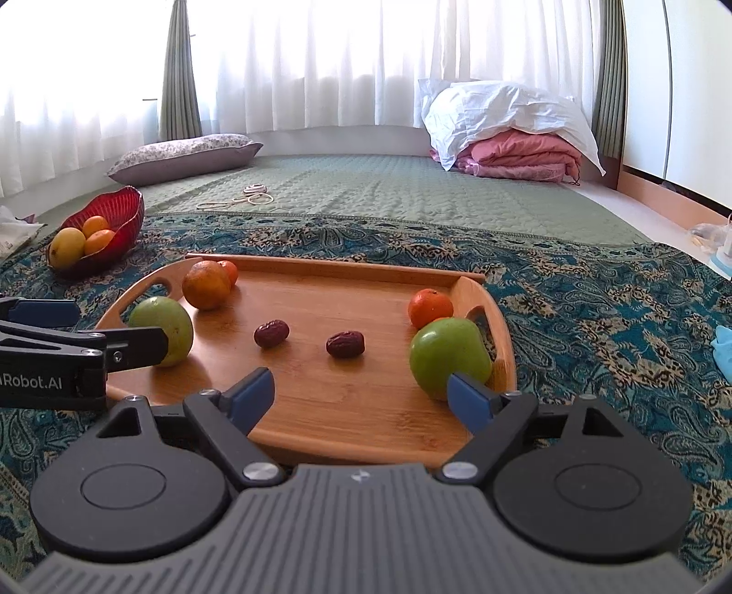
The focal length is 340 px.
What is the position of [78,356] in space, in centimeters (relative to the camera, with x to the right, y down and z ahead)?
(-8.9, 2.0, 7.8)

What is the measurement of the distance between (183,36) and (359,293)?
1791mm

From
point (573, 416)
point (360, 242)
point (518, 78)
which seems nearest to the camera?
point (573, 416)

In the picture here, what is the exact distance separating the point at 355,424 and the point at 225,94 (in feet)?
5.995

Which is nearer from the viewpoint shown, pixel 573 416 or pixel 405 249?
pixel 573 416

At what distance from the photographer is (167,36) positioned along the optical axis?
44.93 inches

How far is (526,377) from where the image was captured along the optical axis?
0.829 ft

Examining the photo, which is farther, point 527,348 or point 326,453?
point 527,348

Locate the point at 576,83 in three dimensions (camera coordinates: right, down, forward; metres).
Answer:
(1.054, -1.025, 1.200)

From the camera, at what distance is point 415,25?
120.8 centimetres

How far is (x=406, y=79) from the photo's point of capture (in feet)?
4.446

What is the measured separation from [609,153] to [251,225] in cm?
159.6

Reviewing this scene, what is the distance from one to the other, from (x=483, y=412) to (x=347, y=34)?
5.609 ft

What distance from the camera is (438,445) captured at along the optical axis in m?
0.198

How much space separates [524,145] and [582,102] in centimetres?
64.1

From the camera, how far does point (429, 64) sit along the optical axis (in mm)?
1300

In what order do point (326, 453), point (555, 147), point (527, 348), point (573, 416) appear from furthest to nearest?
point (555, 147) > point (527, 348) > point (326, 453) > point (573, 416)

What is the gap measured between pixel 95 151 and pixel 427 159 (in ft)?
4.984

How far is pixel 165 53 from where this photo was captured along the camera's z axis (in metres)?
1.184

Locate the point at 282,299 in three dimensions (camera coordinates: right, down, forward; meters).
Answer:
(-0.084, 0.008, 0.350)

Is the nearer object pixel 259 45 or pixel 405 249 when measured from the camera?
pixel 405 249

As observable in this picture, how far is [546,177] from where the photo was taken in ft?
3.716

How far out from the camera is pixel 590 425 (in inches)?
2.93
